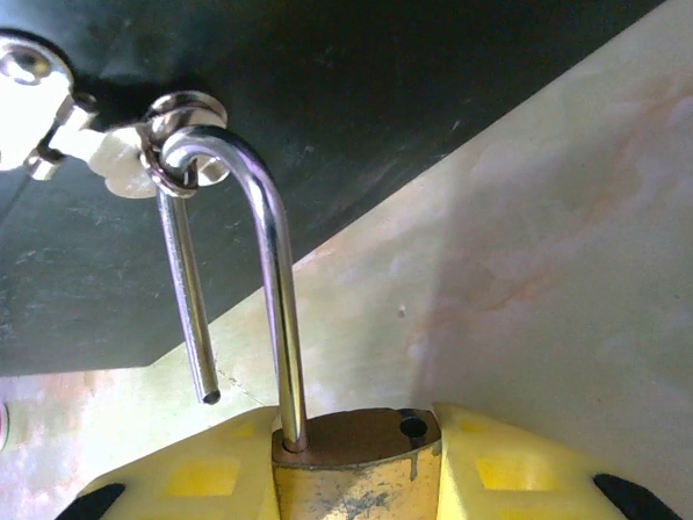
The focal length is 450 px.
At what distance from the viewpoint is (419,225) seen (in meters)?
0.105

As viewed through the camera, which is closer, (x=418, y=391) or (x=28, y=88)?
(x=28, y=88)

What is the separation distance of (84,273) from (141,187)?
40mm

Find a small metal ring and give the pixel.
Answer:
(160,180)

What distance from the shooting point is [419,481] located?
6.4cm

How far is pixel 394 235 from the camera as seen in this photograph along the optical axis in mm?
109

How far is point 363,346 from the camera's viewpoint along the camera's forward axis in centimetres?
11.1

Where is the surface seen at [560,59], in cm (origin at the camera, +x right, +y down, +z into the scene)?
(4.0, -3.8, 8.4)

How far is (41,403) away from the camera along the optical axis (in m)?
0.231

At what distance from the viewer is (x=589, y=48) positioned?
83mm

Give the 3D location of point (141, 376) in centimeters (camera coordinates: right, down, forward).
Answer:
(-7.9, 4.5, 17.3)

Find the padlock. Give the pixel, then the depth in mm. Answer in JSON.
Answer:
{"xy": [346, 505], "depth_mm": 70}

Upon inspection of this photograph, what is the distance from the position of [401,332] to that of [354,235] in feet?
0.092

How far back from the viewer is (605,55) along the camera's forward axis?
84 mm

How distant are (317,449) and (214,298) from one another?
0.232 ft

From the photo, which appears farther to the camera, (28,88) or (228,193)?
(228,193)

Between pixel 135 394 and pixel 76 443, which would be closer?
pixel 135 394

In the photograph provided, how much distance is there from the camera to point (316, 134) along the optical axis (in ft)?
0.267

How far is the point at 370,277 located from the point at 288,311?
0.045 m

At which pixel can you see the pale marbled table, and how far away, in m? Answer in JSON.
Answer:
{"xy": [555, 266], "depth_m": 0.085}

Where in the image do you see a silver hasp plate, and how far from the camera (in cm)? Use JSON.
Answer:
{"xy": [27, 92], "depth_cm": 5.6}

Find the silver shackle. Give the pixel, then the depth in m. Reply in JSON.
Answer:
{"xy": [271, 266], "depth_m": 0.066}
